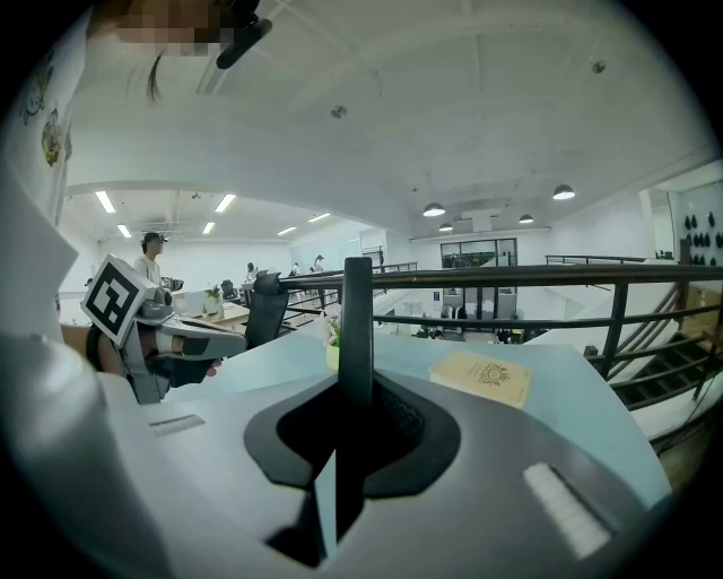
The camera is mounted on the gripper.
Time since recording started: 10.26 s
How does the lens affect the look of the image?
Fisheye distortion with dark, rounded corners
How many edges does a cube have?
Twelve edges
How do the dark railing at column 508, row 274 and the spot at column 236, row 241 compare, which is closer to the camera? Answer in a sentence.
Between the dark railing at column 508, row 274 and the spot at column 236, row 241, the one closer to the camera is the dark railing at column 508, row 274.
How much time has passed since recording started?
10.26 seconds have passed since recording started.
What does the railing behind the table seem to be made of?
Dark painted metal
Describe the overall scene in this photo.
A wide fisheye view shows a gripper device above a pale blue table that holds a cream-coloured book or box and a small potted plant. Behind it is a bright, white-walled indoor space with railings, a staircase on the right and hanging lamps. A few people are in the background, including one in a cap on the left.
